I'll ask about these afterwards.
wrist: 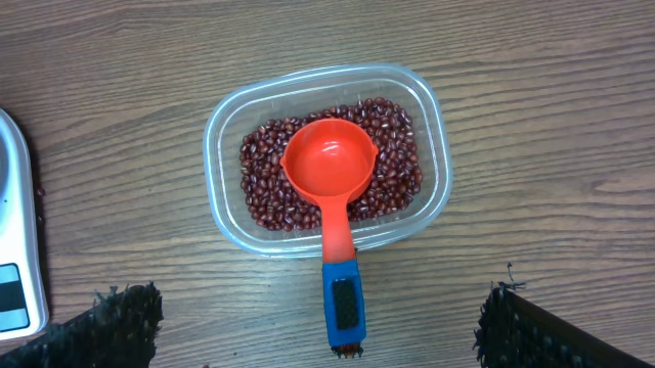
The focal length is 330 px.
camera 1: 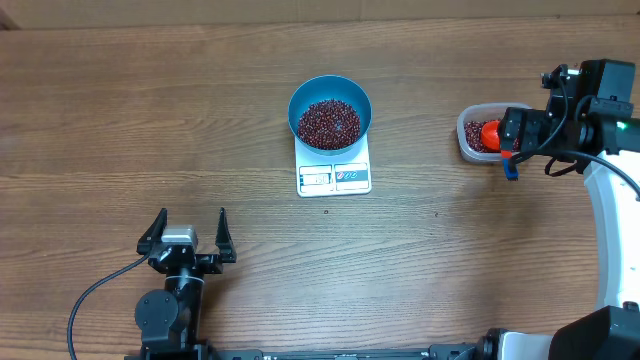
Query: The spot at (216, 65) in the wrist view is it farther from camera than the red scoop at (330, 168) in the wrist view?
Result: yep
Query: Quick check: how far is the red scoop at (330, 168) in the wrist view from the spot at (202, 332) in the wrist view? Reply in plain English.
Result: It comes to 7.0 inches.
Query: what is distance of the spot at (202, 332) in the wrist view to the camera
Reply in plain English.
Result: Estimated at 11.1 inches.
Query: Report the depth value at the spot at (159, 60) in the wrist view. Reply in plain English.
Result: 12.0 inches from the camera.
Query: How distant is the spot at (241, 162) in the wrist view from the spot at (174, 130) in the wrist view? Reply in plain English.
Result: 3.4 inches
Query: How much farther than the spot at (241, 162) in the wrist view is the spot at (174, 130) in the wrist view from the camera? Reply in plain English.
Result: That's about 1.6 inches.
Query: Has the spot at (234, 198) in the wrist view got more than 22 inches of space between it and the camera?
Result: nope
